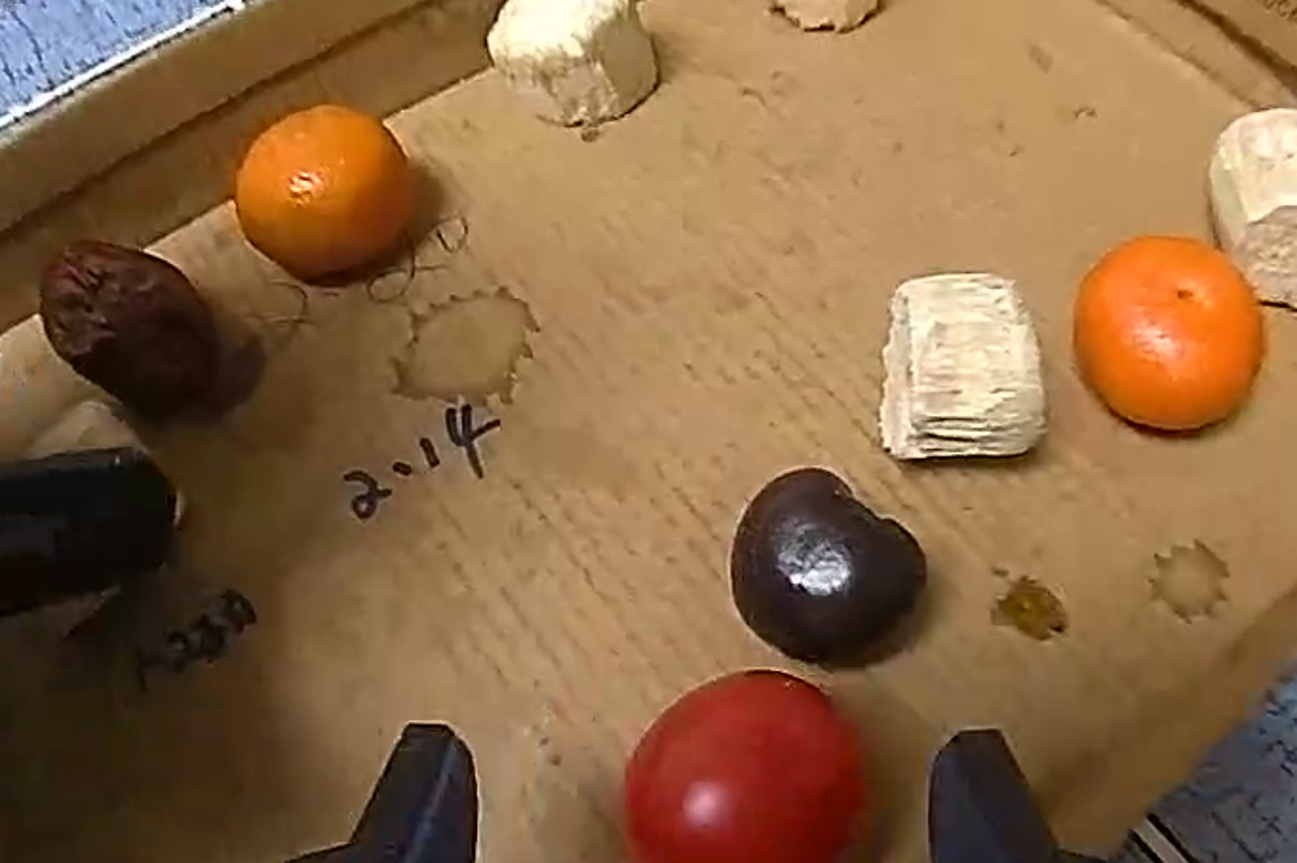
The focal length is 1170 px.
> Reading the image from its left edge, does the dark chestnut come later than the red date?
yes
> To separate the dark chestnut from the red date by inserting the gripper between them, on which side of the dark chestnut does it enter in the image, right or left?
left
